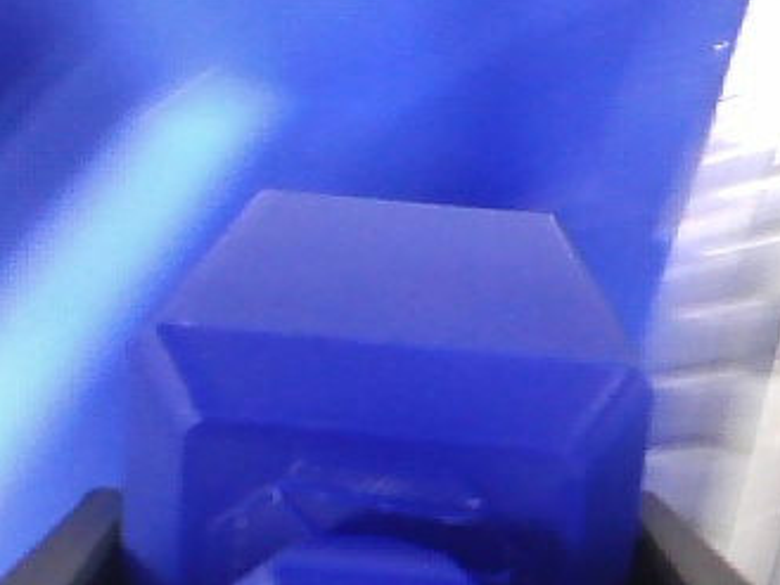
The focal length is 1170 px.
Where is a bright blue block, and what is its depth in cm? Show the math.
Pixel: (406, 375)
Endpoints: (132, 494), (630, 536)
Span in pixels = √((630 - 132)² + (536 - 494)²) = 500 px
True span ≈ 4.5 cm
Distance = focal length · true span / span in pixels = 1170 · 4.5 / 500 = 10.5 cm
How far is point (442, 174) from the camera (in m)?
0.487
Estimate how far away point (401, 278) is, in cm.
12.4
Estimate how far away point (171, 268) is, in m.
0.468
